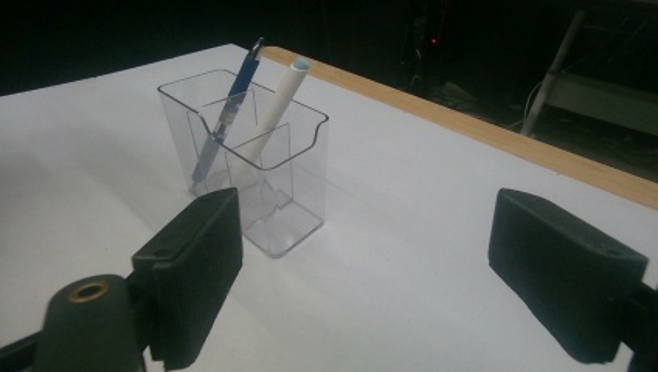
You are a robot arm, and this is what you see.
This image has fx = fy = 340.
is point (312, 206) more distant from the lens than point (349, 185)
True or false? False
How far from the camera would you say point (421, 236) is? (in centimetres) Tell me briefly. About 28.8 centimetres from the camera.
Say how far point (342, 158) is from point (613, 175). (in centimetres) Tell me briefly. Roughly 33.0 centimetres in a straight line.
